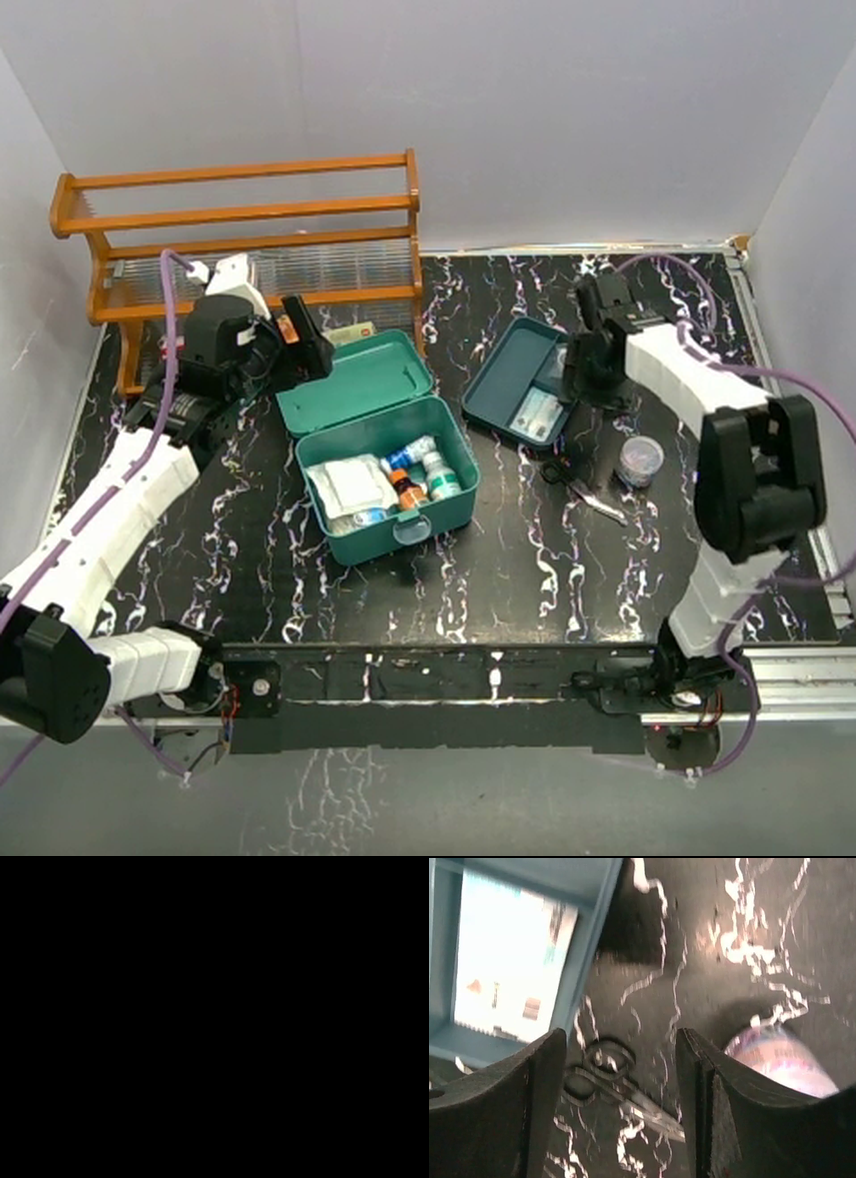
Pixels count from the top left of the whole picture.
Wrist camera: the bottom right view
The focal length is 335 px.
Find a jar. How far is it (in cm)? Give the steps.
Position in the image: (782, 1053)
Opposite edges: (741, 1033), (836, 1085)
Apparent size = √((836 - 741)² + (1085 - 1033)²) = 108 px
Actual size ≈ 5.7 cm
Depth = focal length · actual size / apparent size = 335 · 5.7 / 108 = 17.7 cm
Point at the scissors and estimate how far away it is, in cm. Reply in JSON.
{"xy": [638, 1106], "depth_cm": 23.9}
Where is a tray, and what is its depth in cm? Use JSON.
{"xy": [600, 916], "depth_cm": 17.7}
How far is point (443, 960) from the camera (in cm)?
18.7
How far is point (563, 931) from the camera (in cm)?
18.0
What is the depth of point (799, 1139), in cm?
4.6
